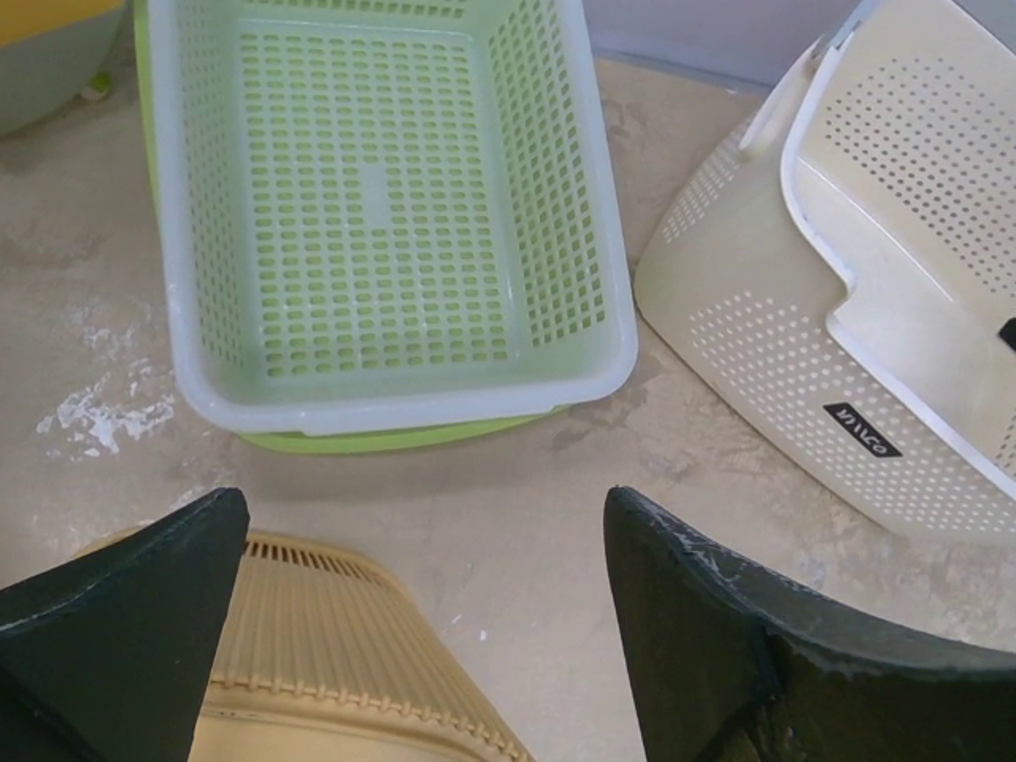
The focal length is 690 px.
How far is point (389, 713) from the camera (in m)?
0.16
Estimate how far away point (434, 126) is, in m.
0.52
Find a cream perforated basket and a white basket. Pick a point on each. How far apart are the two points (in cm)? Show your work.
Cream perforated basket: pixel (899, 215), depth ≈ 60.0 cm
White basket: pixel (394, 246), depth ≈ 49.0 cm
Offset in the image plane ≈ 43.9 cm
Depth offset = 60.0 − 49.0 = 11.0 cm
Straight-line distance = √(offset in the image plane² + depth offset²) = √(43.9² + 11.0²) = 45.3 cm
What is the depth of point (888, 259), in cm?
61.8
